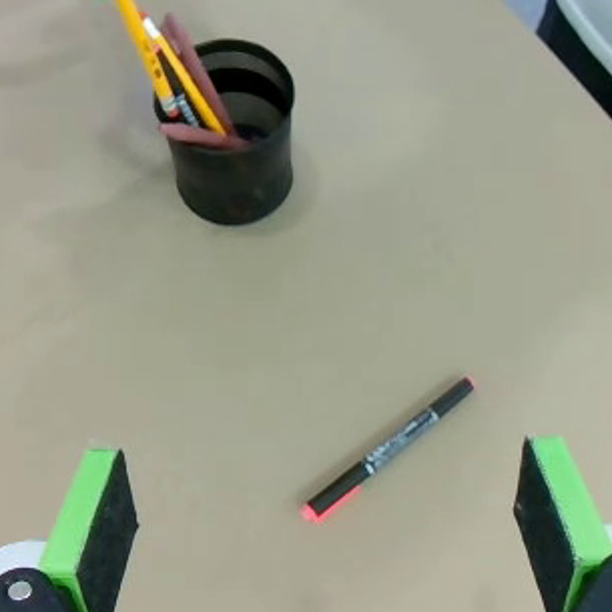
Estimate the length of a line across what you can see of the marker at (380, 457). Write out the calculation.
Physical size ~ 13.3 cm
Endpoints: (306, 519), (472, 383)
Size in pixels = sqrt((472 - 306)**2 + (519 - 383)**2) = 215 px
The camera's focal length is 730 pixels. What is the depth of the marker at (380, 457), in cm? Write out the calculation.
Depth = focal length * physical size / size in pixels = 730 * 13.3 / 215 = 45.2 cm
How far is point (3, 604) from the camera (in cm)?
8.8
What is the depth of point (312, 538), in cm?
41.5
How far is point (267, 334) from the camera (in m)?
0.46
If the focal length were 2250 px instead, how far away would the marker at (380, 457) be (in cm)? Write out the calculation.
Depth = focal length * physical size / size in pixels = 2250 * 13.3 / 215 = 139.2 cm
